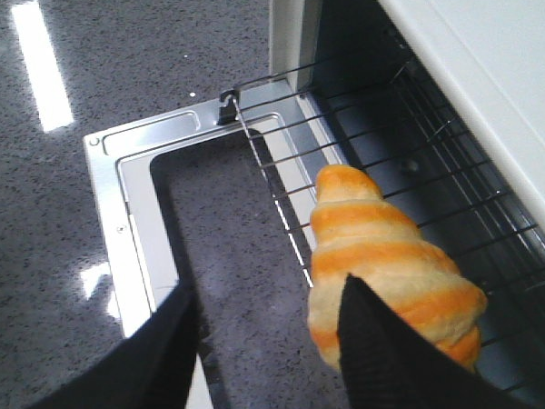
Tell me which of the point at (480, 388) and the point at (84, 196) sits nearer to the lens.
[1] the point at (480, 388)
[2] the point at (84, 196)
1

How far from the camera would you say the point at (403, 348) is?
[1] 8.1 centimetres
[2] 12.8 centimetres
1

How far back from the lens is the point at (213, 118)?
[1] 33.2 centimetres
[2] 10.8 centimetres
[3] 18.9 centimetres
1

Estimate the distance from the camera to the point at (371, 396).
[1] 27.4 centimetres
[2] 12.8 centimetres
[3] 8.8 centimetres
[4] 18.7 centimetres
3

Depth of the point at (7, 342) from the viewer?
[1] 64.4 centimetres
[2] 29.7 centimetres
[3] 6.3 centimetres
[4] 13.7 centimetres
2

